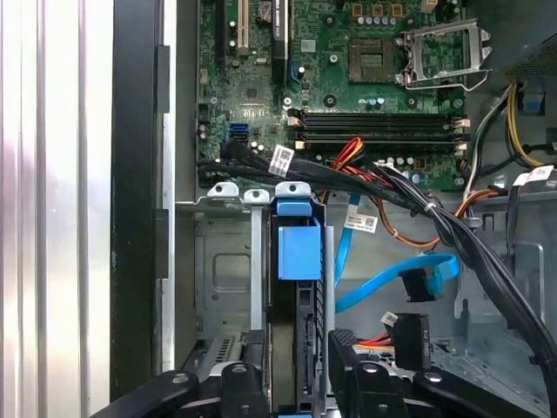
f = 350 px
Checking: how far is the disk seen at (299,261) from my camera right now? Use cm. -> About 17.0 cm.
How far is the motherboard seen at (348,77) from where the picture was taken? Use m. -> About 0.314 m.
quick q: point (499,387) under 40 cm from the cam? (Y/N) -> Y.
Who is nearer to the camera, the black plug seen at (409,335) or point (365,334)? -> The black plug seen at (409,335).
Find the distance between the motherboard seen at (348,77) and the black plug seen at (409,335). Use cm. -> About 24.0 cm.
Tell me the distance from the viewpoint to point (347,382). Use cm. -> About 11.4 cm.
